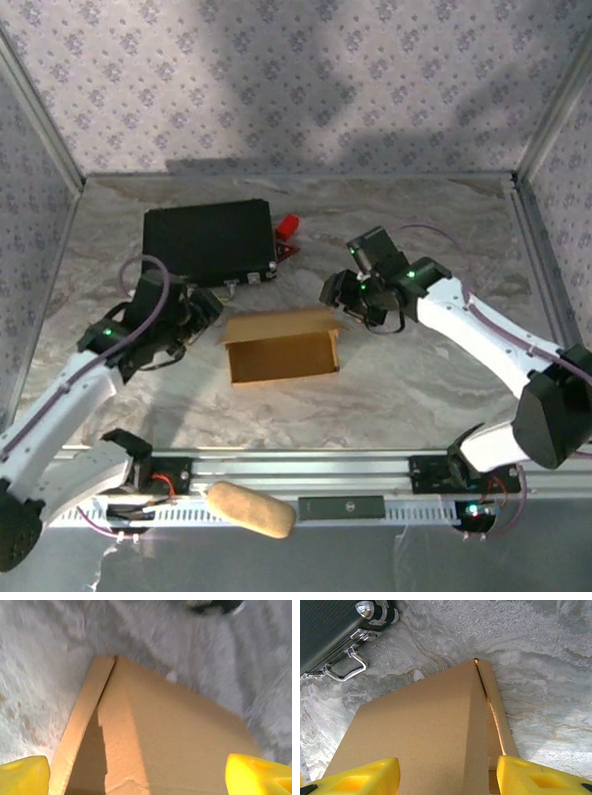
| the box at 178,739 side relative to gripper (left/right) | right |
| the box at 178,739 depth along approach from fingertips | 8 cm |
